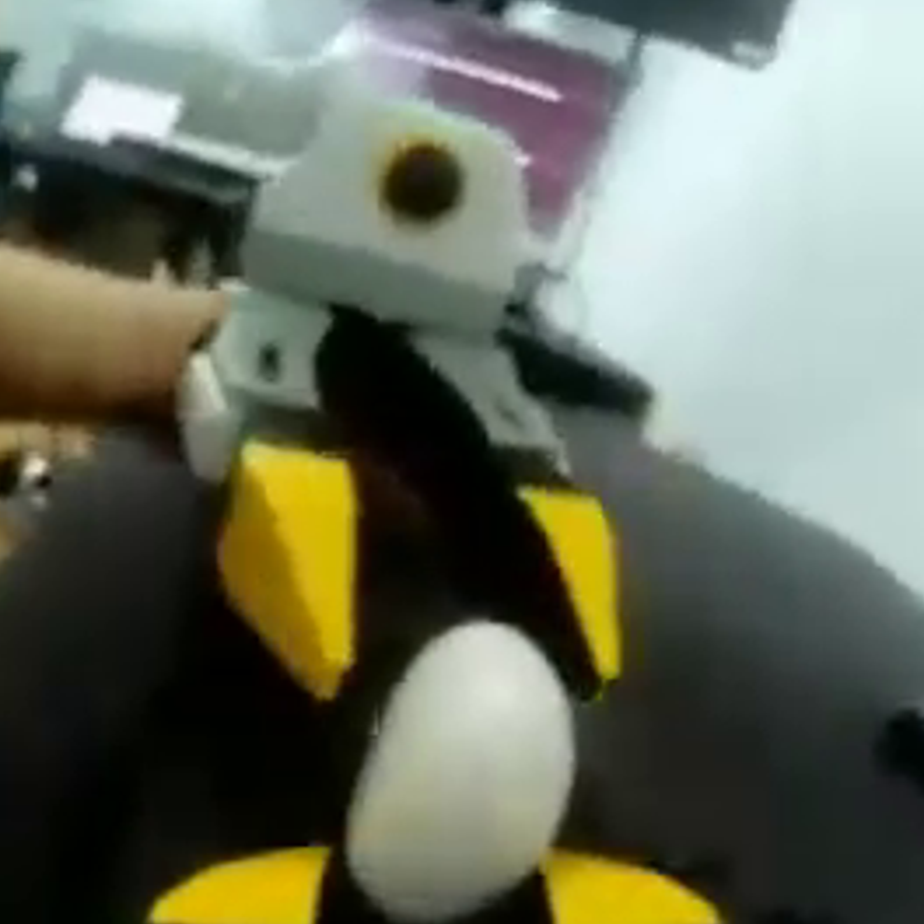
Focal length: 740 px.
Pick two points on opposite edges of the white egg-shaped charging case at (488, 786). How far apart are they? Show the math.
Physical span: about 3.0 cm
Edge pixels: (370, 747), (566, 812)
Span in pixels = sqrt((566 - 370)^2 + (812 - 747)^2) = 206 px
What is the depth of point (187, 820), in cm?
11.8
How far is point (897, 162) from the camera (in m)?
0.81
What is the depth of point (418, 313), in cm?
21.3
